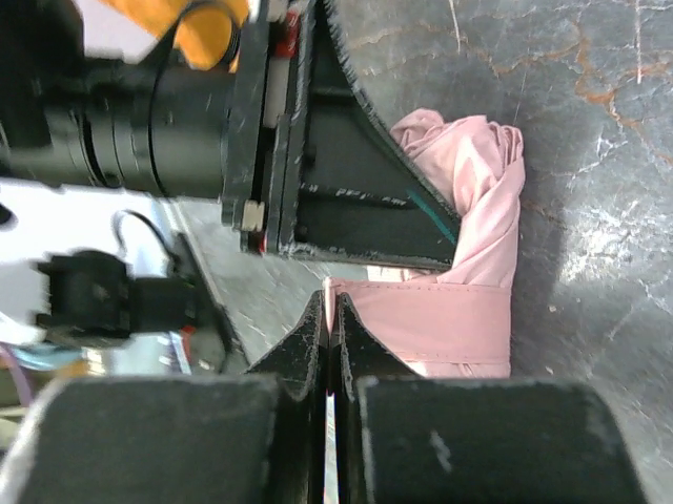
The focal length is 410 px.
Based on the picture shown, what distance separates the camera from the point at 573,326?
0.543 feet

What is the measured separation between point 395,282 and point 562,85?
4.43 inches

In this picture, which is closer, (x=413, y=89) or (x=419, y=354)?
(x=419, y=354)

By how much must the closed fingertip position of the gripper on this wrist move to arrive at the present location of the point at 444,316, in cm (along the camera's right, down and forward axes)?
(4.4, 0.7, 0.9)

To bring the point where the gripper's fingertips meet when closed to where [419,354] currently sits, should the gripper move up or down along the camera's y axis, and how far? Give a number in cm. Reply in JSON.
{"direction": "down", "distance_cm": 2.1}

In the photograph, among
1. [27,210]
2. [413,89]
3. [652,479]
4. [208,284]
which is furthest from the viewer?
[27,210]

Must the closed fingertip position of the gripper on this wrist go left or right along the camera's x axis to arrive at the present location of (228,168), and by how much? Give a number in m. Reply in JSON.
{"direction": "left", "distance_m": 0.034}

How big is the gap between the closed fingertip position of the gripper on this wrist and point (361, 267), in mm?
111

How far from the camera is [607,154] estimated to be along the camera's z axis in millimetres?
160

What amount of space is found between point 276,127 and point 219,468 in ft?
0.430

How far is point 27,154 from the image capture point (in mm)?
152

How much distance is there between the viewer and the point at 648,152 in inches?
5.90

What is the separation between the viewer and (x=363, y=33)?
0.892 ft

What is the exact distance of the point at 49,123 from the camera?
14.5 cm

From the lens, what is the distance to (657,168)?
0.485ft

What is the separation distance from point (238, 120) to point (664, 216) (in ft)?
0.506

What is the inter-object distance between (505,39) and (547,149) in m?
0.061

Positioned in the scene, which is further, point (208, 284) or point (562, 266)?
point (208, 284)

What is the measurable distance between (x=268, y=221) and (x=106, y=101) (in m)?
0.073

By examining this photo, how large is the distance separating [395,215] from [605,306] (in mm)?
88

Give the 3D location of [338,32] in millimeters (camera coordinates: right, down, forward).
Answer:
(1, -82, 151)

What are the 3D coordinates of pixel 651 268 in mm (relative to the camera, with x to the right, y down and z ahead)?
(114, 5, 147)

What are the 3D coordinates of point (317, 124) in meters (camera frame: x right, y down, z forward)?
(-0.007, -0.048, 0.153)

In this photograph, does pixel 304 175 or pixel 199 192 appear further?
pixel 199 192

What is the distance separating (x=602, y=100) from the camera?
163 mm

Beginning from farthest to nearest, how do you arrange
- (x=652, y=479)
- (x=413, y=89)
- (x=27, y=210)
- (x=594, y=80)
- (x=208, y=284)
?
(x=27, y=210)
(x=208, y=284)
(x=413, y=89)
(x=594, y=80)
(x=652, y=479)

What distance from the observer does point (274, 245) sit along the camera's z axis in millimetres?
140
